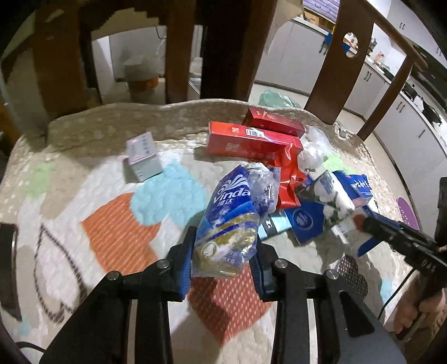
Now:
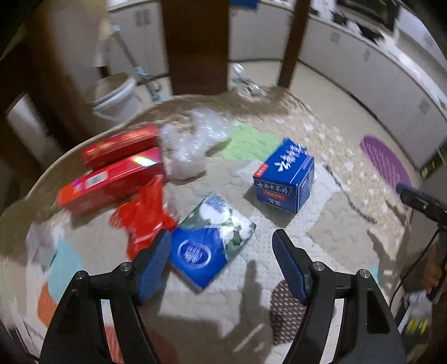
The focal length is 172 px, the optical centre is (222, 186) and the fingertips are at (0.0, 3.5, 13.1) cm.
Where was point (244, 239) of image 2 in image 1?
[339, 219]
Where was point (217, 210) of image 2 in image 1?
[327, 190]
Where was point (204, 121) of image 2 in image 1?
[318, 138]
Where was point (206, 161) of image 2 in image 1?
[320, 163]
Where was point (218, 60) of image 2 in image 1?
[334, 103]
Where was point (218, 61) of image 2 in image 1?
[333, 104]
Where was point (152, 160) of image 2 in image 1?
[297, 144]
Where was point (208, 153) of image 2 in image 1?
[323, 159]
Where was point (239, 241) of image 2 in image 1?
[335, 219]
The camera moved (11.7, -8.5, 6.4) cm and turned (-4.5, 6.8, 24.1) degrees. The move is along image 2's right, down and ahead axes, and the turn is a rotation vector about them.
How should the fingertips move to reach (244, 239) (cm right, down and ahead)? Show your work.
In image 1: (339, 219)
Lens distortion: too large to triangulate
Estimated depth: about 14.0 cm
Right of the camera: about 1.9 cm
Down from the camera: about 4.5 cm
From the fingertips = (right, down, depth) - fingertips = (1.9, 4.5, 14.0) - (0.0, 3.5, 13.1) = (1.9, 1.0, 0.9) cm
Would the fingertips close on that exact spot? maybe
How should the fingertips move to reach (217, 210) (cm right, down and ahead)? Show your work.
In image 1: (327, 190)
Lens distortion: too large to triangulate
Estimated depth: about 14.7 cm
Right of the camera = (x - centre x) * depth / focal length = (217 - 222) * 14.7 / 172 = -0.4 cm
Down from the camera = (y - centre y) * depth / focal length = (210 - 186) * 14.7 / 172 = 2.1 cm
From the fingertips = (right, down, depth) - fingertips = (-0.4, 2.1, 14.7) - (0.0, 3.5, 13.1) = (-0.4, -1.4, 1.6) cm
Would the fingertips close on that exact spot? no
